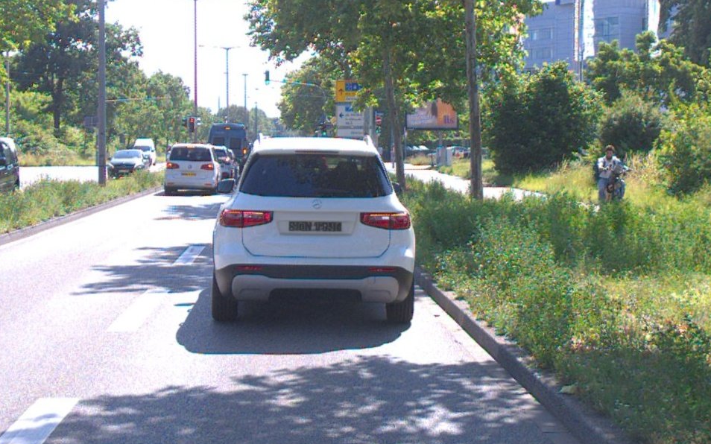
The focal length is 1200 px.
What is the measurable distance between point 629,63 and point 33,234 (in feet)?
161

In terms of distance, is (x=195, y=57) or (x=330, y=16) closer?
(x=330, y=16)

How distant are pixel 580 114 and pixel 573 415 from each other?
158ft

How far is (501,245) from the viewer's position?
11.8 metres

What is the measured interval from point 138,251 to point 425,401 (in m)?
11.3

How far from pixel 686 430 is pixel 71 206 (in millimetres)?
21438

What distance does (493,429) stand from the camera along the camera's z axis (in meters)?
6.89

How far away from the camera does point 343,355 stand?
9324 mm

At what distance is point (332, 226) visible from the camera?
10.2 m

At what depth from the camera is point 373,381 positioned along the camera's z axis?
8.13 metres

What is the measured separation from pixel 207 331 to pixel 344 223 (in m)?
1.47

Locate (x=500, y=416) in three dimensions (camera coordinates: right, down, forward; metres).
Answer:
(0.85, 1.08, 7.15)

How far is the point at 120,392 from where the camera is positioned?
7.68 m

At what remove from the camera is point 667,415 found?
6010 mm

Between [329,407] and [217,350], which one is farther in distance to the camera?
[217,350]

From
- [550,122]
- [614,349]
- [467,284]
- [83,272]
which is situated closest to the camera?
[614,349]

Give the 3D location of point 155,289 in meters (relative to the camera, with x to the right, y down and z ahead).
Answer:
(-2.21, 0.71, 13.32)

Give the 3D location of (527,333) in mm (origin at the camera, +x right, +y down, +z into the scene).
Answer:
(1254, 776, 8882)

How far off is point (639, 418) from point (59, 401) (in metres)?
3.42

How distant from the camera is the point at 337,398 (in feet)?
24.9

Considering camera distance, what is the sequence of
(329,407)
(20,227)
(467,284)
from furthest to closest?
1. (20,227)
2. (467,284)
3. (329,407)

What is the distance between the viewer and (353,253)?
10.2m

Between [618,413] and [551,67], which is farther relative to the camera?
[551,67]
